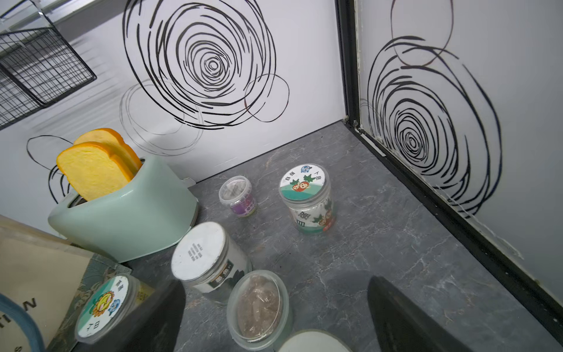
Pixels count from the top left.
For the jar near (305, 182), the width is 7.1 cm.
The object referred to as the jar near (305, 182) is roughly 10.9 cm long.
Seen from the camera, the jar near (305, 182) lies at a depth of 31.5 cm.
